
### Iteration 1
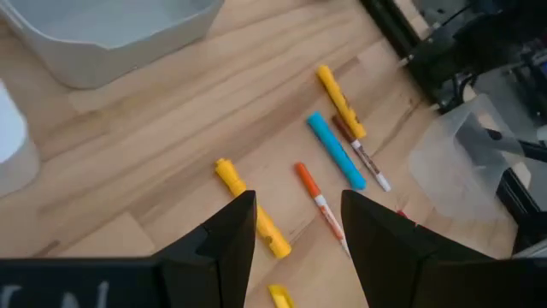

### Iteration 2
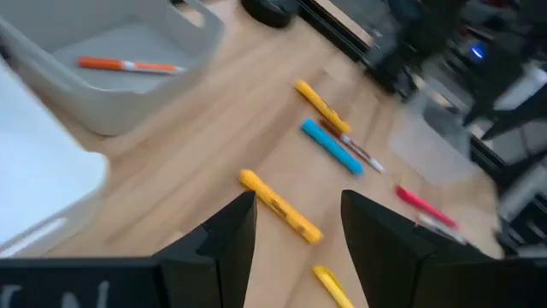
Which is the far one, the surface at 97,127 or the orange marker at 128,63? The farther one is the orange marker at 128,63.
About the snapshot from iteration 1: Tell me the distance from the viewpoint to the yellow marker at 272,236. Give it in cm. 28.6 centimetres from the camera.
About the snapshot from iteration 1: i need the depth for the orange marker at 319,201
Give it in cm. Close to 33.9 centimetres.
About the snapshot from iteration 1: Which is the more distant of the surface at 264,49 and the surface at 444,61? Farther: the surface at 444,61
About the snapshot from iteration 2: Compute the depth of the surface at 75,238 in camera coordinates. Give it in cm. About 23.4 centimetres from the camera.
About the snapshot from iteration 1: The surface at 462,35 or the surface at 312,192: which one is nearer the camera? Should be the surface at 312,192.
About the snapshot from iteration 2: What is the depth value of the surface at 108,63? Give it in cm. Maybe 32.2 centimetres.
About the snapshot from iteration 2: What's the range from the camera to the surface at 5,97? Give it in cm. Its depth is about 25.5 centimetres.
